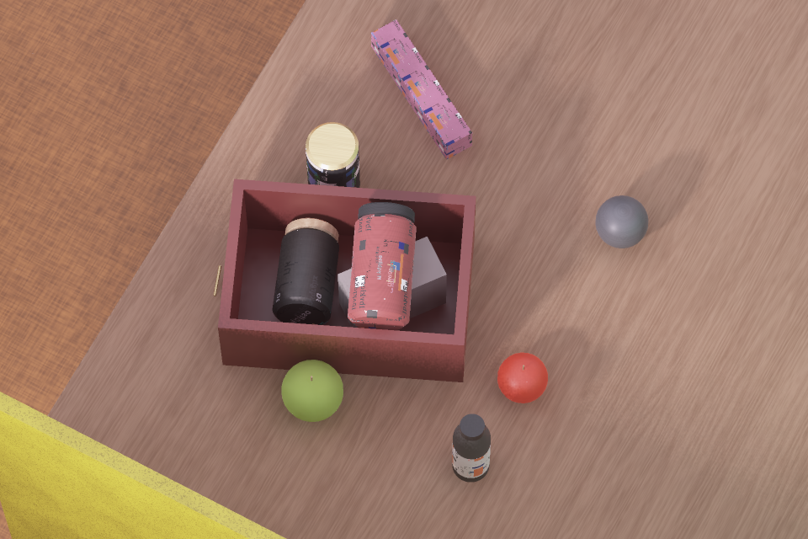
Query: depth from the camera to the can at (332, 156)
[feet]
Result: Estimated at 14.7 feet.
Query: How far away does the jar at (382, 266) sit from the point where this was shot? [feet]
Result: I'd estimate 14.4 feet.
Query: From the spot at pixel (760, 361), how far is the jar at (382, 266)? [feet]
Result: Around 1.6 feet.
